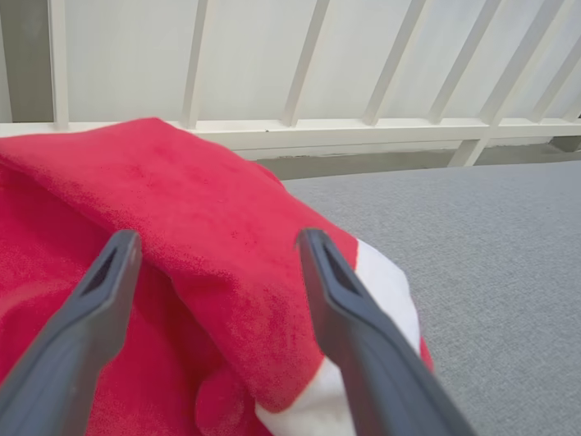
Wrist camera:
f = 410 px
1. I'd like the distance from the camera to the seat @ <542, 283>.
Its depth is about 11.7in.
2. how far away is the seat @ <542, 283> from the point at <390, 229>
approx 3.9in
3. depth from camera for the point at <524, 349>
9.6in, roughly.
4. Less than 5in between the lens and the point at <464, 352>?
No
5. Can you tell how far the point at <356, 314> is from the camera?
Depth: 3.4in.
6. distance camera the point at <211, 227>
It's roughly 6.3in from the lens.
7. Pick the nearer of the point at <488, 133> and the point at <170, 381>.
I'd say the point at <170, 381>.
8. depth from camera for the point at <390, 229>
Approximately 11.7in.
